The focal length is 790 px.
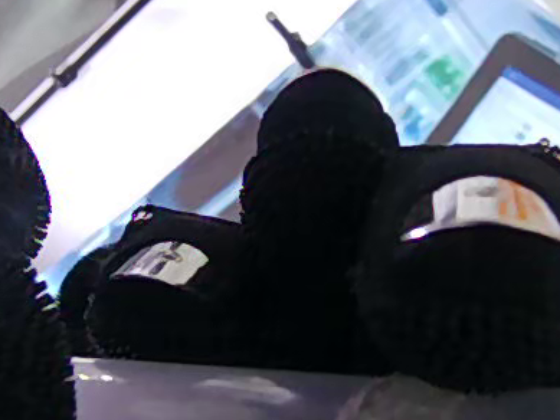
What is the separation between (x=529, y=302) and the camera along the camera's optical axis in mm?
97

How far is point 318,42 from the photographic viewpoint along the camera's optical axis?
4.001ft

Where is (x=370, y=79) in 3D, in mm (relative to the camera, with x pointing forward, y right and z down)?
(1105, 126, -180)

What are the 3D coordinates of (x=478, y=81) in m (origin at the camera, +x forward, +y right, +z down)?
(0.978, 0.244, -0.157)

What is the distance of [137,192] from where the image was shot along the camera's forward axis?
4.214 feet

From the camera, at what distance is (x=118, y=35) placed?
1652 mm

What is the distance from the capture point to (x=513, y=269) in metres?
0.098

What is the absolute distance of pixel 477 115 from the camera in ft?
3.118

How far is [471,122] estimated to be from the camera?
0.951 metres

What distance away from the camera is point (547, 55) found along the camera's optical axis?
93.4 centimetres

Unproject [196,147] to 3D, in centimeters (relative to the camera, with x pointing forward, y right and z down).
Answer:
(125.0, -13.2, -9.8)

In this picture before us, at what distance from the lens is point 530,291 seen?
0.319 ft
